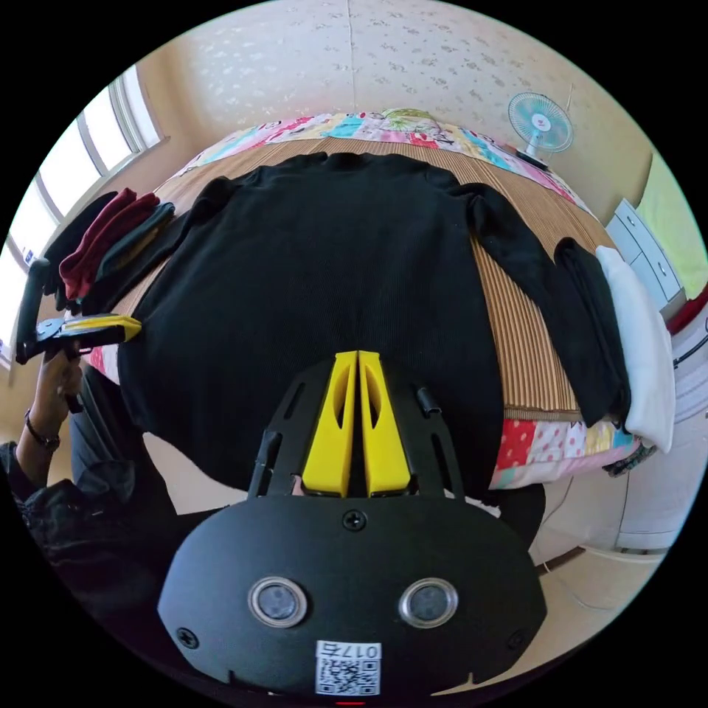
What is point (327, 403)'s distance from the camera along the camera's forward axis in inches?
3.45

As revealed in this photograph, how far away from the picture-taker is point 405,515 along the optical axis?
4.4 cm

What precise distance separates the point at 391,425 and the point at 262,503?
53mm

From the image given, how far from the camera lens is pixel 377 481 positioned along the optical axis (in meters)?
0.060

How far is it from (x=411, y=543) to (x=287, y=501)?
0.034 m

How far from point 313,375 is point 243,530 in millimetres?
74

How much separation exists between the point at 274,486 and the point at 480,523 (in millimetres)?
63

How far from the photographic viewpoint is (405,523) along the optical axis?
0.043 m

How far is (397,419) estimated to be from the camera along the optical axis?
8.0cm

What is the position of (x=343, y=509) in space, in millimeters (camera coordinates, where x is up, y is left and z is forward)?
(-38, 3, 47)

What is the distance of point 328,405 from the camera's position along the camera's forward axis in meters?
0.086

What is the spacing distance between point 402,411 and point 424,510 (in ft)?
0.140

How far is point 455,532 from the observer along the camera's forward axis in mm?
40

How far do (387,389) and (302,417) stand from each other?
4.0 centimetres

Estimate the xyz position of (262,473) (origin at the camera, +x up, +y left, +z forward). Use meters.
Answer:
(-0.038, 0.032, 0.061)

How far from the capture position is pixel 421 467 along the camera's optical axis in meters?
0.063

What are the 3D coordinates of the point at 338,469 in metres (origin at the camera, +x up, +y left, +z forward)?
(-0.035, 0.006, 0.063)

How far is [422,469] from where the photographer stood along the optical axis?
0.062 metres
